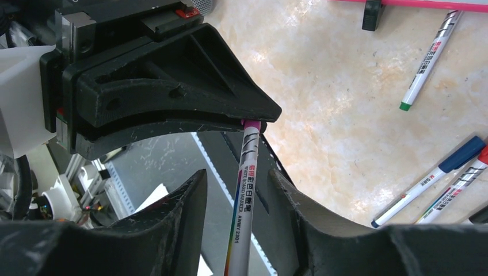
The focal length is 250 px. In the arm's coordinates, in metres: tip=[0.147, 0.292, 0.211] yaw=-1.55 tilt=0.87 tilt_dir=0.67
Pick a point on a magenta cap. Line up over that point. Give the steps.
Magenta cap: at (251, 123)
Spot straight below the gripper: (334, 128)
Error right in the picture ~ -0.006 m
Error up in the picture ~ 0.026 m
Picture right, in the arm's axes = (cos(yaw), sin(yaw)) = (cos(-1.55), sin(-1.55)) = (0.021, -1.000)
Picture up, in the arm's axes = (-sin(yaw), cos(yaw)) = (1.000, 0.021)
Move = error right * picture right + error up * picture up = -0.006 * (0.021, -1.000) + 0.026 * (1.000, 0.021) = (0.026, 0.007) m
New position = tip + move = (0.147, 0.292) + (0.026, 0.007) = (0.173, 0.299) m
Length of the move = sqrt(0.026**2 + 0.007**2) = 0.027 m
Lined up already (within 0.02 m)? 0.027 >= 0.02, so no
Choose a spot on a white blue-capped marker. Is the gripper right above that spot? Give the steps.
White blue-capped marker: at (429, 181)
Spot straight below the gripper: (334, 128)
Error right in the picture ~ 0.102 m
Error up in the picture ~ -0.043 m
Picture right, in the arm's axes = (cos(yaw), sin(yaw)) = (cos(-1.55), sin(-1.55)) = (0.021, -1.000)
Picture up, in the arm's axes = (-sin(yaw), cos(yaw)) = (1.000, 0.021)
Move = error right * picture right + error up * picture up = 0.102 * (0.021, -1.000) + (-0.043) * (1.000, 0.021) = (-0.041, -0.103) m
New position = tip + move = (0.147, 0.292) + (-0.041, -0.103) = (0.106, 0.189) m
Length of the move = sqrt((-0.041)**2 + (-0.103)**2) = 0.111 m
Lined up (within 0.02 m)? 0.111 >= 0.02, so no
